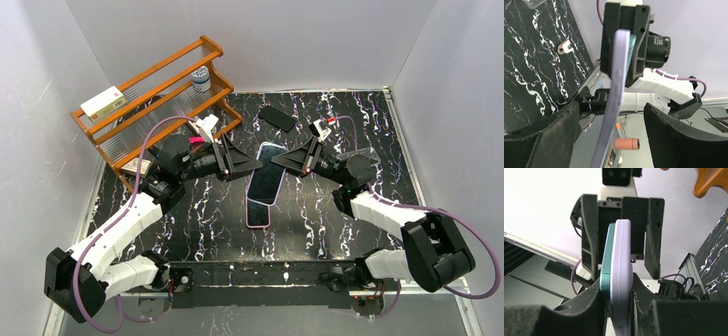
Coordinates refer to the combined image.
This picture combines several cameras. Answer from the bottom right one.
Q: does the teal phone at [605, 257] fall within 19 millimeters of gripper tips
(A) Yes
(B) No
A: B
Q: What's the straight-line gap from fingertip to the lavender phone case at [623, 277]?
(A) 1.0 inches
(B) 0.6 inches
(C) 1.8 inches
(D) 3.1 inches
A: C
